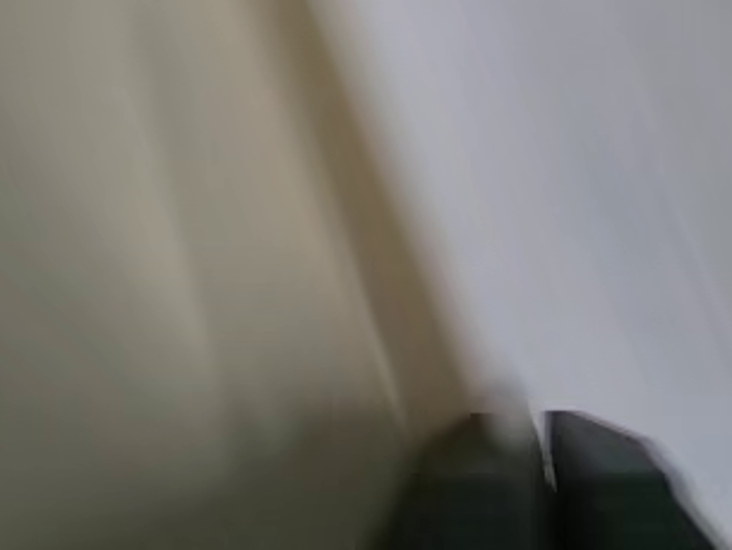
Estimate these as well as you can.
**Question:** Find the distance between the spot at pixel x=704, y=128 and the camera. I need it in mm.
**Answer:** It's about 158 mm away.

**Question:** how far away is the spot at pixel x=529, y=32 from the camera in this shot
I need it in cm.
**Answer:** That's 13.6 cm.

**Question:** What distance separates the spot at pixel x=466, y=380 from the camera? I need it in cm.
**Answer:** 10.6 cm, roughly.

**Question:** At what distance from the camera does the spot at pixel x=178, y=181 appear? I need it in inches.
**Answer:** It's about 3.8 in away.

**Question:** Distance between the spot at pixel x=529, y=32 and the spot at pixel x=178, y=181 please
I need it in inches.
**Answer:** They're about 2.5 in apart.

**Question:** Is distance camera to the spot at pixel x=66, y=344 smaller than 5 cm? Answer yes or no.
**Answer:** No

